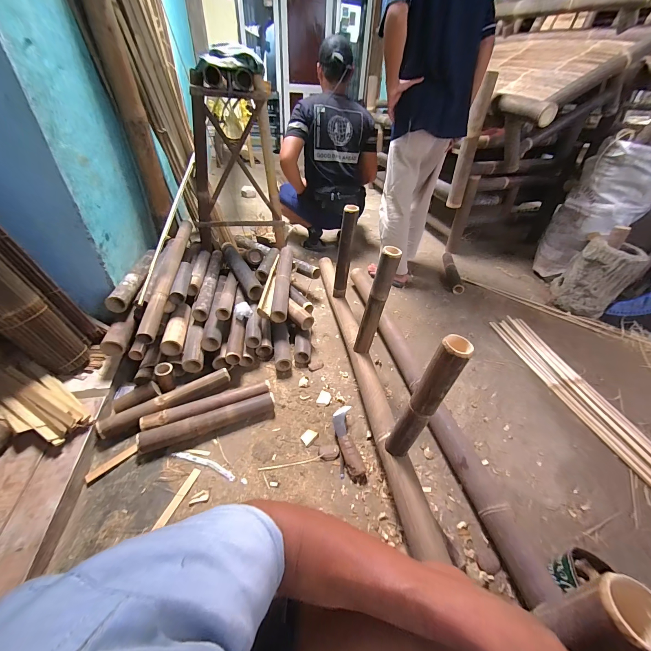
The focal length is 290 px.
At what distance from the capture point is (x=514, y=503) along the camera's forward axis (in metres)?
0.80

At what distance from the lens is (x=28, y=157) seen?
95.6 centimetres

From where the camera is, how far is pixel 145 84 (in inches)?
44.09

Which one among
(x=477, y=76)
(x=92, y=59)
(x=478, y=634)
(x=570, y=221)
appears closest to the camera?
(x=478, y=634)

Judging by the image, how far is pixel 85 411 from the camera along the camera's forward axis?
0.84 m

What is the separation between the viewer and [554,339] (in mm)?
1321

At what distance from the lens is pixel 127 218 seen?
1.20 m

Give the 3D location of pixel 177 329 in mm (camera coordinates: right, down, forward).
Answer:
(-536, 14, 1046)

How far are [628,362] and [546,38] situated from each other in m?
1.70

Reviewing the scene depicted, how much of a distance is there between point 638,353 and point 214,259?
1979 mm

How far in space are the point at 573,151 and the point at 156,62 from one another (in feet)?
6.91

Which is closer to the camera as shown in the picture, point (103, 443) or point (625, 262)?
point (103, 443)

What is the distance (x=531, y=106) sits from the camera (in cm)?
126.7

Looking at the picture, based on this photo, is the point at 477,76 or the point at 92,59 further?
the point at 477,76

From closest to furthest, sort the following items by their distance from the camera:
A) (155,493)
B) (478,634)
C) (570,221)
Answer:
(478,634) → (155,493) → (570,221)

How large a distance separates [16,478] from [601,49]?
2.54m

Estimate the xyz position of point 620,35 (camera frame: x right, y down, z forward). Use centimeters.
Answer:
(123.4, -121.4, 121.1)

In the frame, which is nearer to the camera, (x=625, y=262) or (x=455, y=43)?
(x=455, y=43)

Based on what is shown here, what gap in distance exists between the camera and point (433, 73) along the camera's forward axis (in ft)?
3.65

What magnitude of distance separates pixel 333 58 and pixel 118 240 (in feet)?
4.21

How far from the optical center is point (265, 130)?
1.25m

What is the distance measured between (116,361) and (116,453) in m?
0.33

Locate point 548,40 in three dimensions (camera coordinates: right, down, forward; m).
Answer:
(1.161, -1.482, 1.502)
